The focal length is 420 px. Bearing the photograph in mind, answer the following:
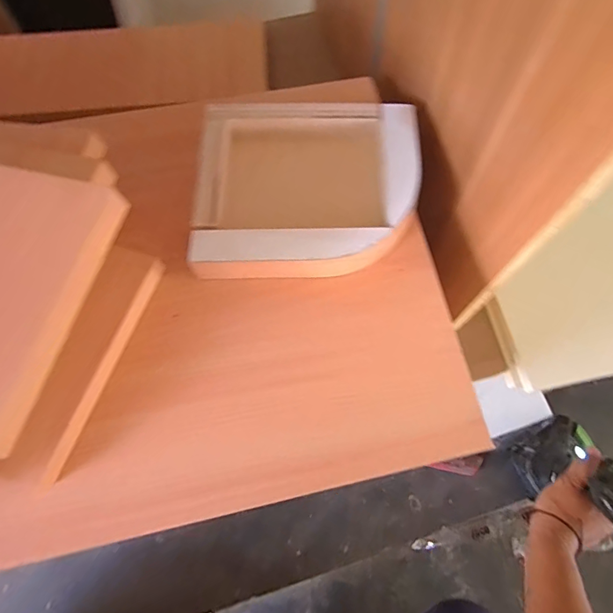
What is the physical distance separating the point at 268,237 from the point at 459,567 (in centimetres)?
78.3

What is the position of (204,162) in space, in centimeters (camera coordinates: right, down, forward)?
(-8.1, -11.6, 33.3)

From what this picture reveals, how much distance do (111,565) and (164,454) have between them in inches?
17.55

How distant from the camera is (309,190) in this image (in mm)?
365

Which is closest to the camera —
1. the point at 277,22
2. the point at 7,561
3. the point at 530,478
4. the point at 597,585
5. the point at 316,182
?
the point at 7,561

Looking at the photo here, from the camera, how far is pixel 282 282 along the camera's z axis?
324 mm

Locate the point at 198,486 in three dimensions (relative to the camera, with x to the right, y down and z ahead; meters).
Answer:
(-0.069, 0.116, 0.294)

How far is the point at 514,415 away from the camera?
2.109ft

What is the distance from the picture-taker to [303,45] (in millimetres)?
634

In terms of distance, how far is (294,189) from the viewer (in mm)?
361

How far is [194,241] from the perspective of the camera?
31.1 cm

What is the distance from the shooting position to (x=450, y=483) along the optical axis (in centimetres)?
63.8

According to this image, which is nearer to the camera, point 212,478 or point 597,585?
point 212,478

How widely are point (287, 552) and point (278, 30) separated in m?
0.79

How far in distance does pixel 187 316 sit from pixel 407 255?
17.9 cm

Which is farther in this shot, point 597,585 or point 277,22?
point 597,585

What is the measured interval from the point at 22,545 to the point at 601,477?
512mm

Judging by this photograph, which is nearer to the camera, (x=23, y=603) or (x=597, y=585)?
(x=23, y=603)

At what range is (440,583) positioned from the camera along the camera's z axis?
0.79 metres

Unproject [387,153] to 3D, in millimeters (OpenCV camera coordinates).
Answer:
(68, -128, 332)

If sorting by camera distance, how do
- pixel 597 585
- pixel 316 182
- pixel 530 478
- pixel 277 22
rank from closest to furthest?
pixel 316 182 → pixel 530 478 → pixel 277 22 → pixel 597 585

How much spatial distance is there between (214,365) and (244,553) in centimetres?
43.5

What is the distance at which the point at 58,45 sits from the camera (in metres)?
0.58
